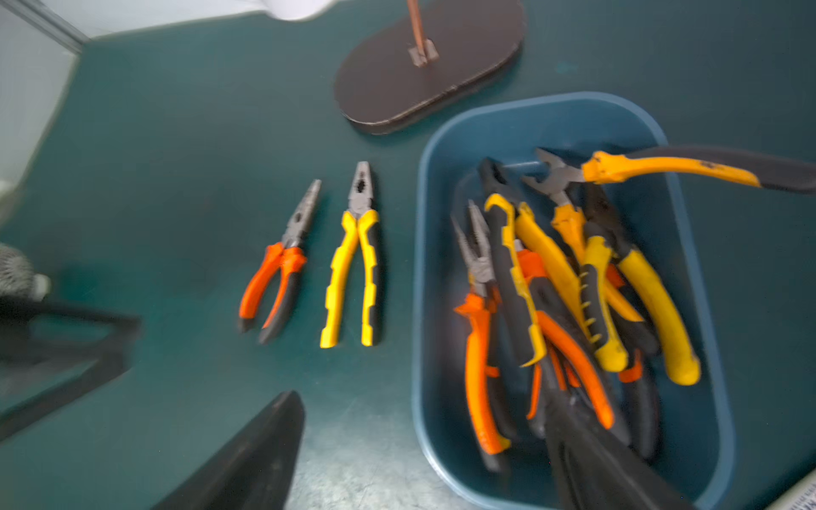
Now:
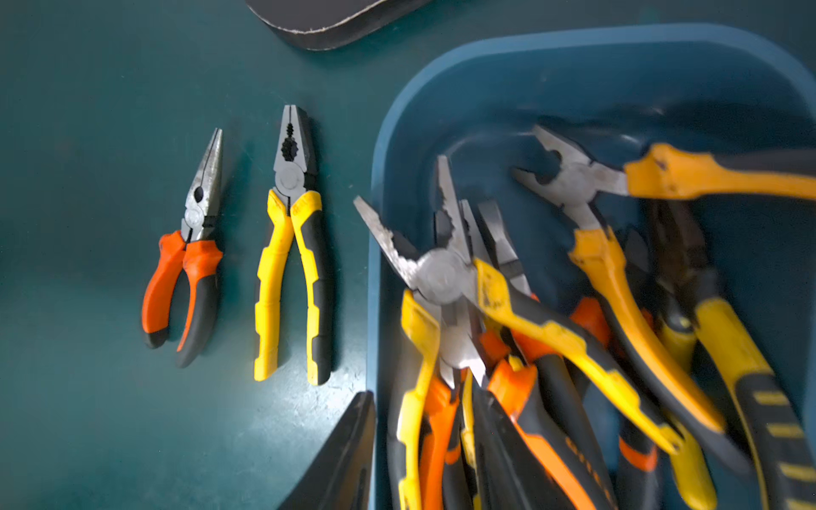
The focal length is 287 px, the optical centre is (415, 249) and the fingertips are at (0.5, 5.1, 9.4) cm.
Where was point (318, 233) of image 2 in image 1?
[377, 236]
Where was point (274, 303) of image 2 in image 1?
[341, 286]
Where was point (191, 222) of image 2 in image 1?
[289, 235]
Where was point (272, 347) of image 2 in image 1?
[337, 320]
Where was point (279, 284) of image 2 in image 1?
[346, 273]
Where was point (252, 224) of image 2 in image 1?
[327, 239]
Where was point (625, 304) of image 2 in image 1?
[582, 247]
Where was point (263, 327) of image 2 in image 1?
[332, 303]
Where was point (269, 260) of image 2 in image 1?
[341, 255]
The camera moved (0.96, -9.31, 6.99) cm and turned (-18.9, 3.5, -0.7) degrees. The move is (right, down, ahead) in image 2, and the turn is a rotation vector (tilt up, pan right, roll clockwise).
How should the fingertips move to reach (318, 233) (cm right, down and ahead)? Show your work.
Same point in image 1: (377, 236)
Lens distortion: small
With the camera's turn undone = (377, 236) rotated by (18.9, -3.5, 0.7) degrees = (356, 135)
Disparity in y = 135 − 233 = -98 px
Pixels from centre = 135 − 249 = -114 px
Depth = (focal length × move down − pixels from centre × move ahead) ÷ disparity = (287 × (-9.31) − (-114) × 6.99) ÷ (-98) = (-2671.97 − (-796.86)) ÷ (-98) = -1875.11 ÷ (-98) = 19.1 cm
Right of the camera = (x − centre x) × depth ÷ focal length = (318 − 415) × 19.1 ÷ 287 = -6.5 cm
Down from the camera = (y − centre y) × depth ÷ focal length = (233 − 249) × 19.1 ÷ 287 = -1.1 cm
Offset = (right, down, depth) − fingertips = (-6.5, -1.1, 19.1) − (0.5, 5.1, 9.4) = (-7.0, -6.2, 9.7) cm
Is that point where the fingertips would close? no
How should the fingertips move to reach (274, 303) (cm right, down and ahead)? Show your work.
Same point in image 1: (341, 286)
Lens distortion: small
With the camera's turn undone = (341, 286) rotated by (18.9, -3.5, 0.7) degrees = (321, 189)
Disparity in y = 189 − 303 = -114 px
Pixels from centre = 189 − 249 = -60 px
Depth = (focal length × move down − pixels from centre × move ahead) ÷ disparity = (287 × (-9.31) − (-60) × 6.99) ÷ (-114) = (-2671.97 − (-419.4)) ÷ (-114) = -2252.57 ÷ (-114) = 19.8 cm
Right of the camera ≈ -9.7 cm
Down from the camera ≈ 3.5 cm
Offset = (right, down, depth) − fingertips = (-9.7, 3.5, 19.8) − (0.5, 5.1, 9.4) = (-10.2, -1.6, 10.4) cm
Is that point where the fingertips would close? no
